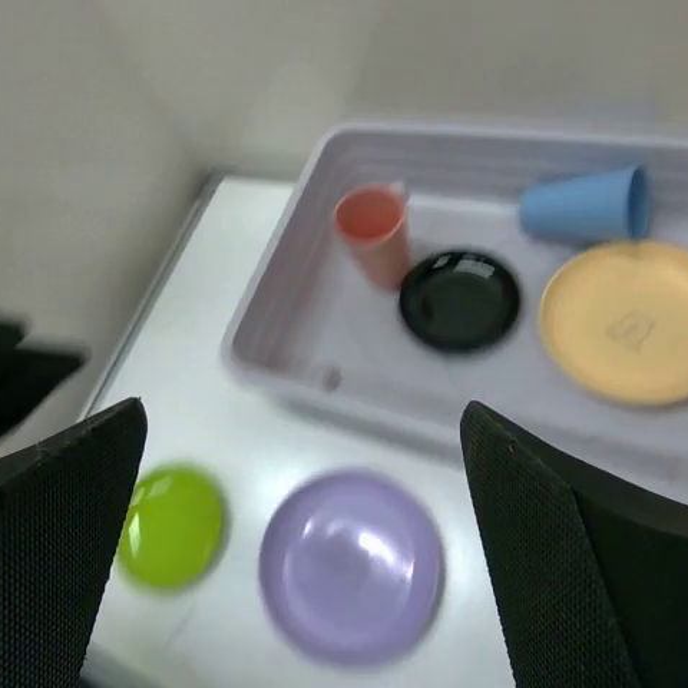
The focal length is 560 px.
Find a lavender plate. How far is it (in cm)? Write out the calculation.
Location: (351, 566)
Edge pixels: (260, 568), (443, 568)
Apparent size = 443 - 260 = 183 px
Real size ≈ 20.2 cm
Depth = focal length * real size / apparent size = 560 * 20.2 / 183 = 61.8 cm
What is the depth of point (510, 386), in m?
0.642
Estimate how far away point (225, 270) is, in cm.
85.6
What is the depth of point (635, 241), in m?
0.639
